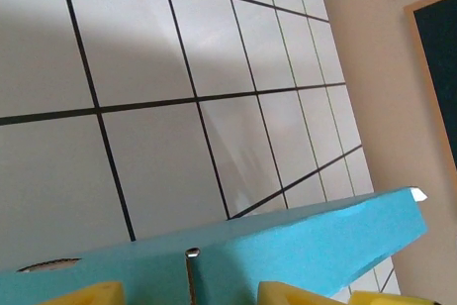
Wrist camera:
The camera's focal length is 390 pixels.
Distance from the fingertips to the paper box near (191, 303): 1.3 cm.
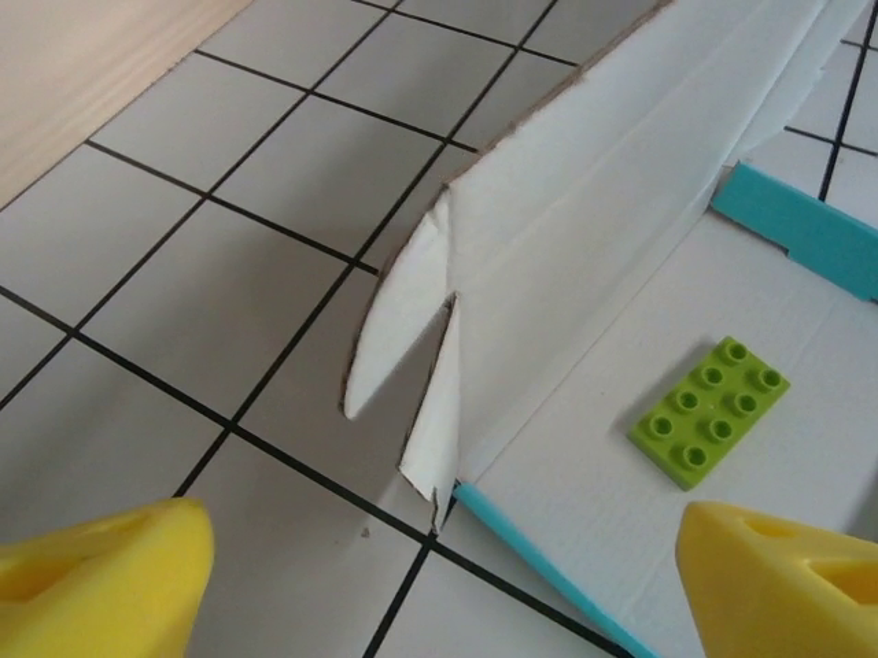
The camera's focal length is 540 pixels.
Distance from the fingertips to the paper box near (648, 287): 20.6 cm.
